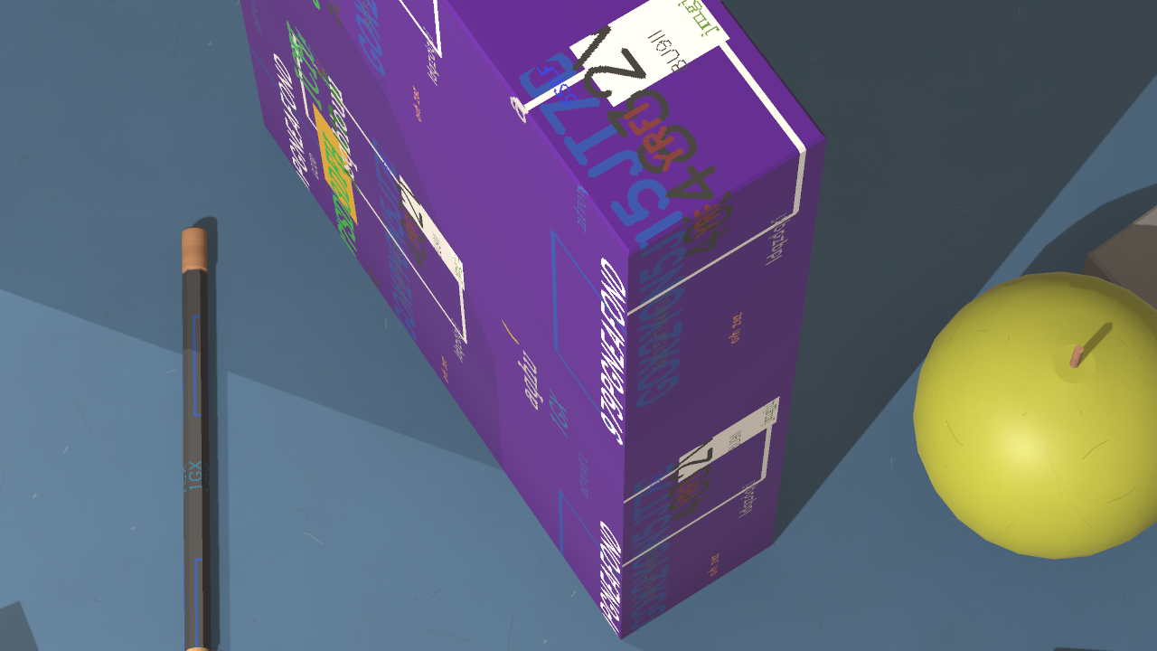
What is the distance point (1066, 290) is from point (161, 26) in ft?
0.975

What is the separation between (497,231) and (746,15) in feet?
0.800

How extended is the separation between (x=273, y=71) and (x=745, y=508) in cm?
18.6

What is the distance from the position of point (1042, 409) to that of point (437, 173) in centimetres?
18.4

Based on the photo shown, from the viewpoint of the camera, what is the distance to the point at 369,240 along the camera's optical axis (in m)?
1.001

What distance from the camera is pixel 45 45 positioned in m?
1.064

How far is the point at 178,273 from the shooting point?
1.033 meters

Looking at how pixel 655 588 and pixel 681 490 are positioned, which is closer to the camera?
pixel 681 490

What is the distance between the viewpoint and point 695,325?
80.7 centimetres

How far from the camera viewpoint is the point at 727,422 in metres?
0.880

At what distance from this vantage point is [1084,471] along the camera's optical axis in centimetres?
93.7

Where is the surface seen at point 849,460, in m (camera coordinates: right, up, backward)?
(0.079, -0.039, -1.008)

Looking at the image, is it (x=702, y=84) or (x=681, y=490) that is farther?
(x=681, y=490)

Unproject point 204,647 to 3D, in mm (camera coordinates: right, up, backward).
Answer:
(-106, -91, -980)

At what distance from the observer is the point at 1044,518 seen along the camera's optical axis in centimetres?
94.5

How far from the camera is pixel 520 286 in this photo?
2.809 ft

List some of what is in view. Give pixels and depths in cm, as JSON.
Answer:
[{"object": "box", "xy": [575, 250], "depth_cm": 78.6}]

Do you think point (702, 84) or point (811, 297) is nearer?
point (702, 84)
